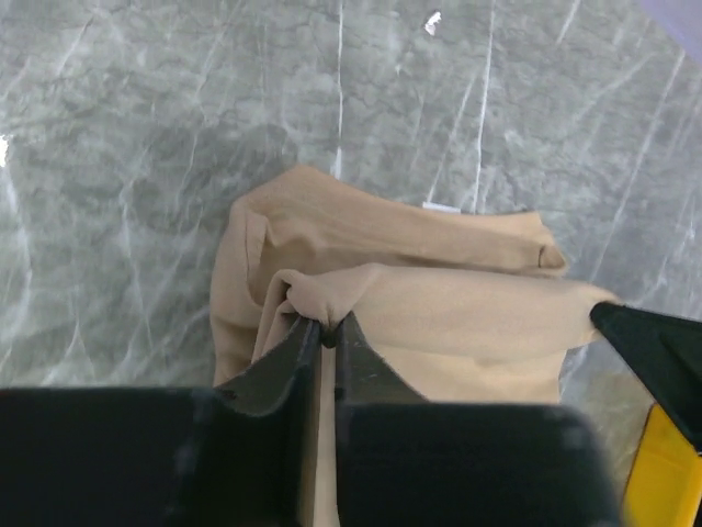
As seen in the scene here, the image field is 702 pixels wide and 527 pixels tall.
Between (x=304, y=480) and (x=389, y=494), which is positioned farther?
(x=304, y=480)

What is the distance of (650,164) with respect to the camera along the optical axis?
1.211 ft

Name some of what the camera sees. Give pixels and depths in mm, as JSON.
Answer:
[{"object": "cloth", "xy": [439, 318], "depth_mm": 202}]

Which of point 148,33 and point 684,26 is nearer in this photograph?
point 148,33

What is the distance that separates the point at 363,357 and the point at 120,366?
121mm

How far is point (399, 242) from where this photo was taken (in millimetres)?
228

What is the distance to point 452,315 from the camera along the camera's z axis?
8.08 inches

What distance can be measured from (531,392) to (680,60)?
1.042 ft

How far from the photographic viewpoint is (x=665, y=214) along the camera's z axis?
402mm

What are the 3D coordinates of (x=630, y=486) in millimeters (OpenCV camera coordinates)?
(309, 242, 467)

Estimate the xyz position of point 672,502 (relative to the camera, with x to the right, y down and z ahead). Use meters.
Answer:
(0.326, 0.238, 0.429)

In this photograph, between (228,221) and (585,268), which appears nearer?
(228,221)

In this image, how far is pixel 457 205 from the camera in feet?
0.834

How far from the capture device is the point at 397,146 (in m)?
0.223

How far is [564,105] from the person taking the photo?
29.1cm

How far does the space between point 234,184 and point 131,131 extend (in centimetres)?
4.3

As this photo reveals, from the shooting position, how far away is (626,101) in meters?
0.331

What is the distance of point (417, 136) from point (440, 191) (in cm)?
3.5
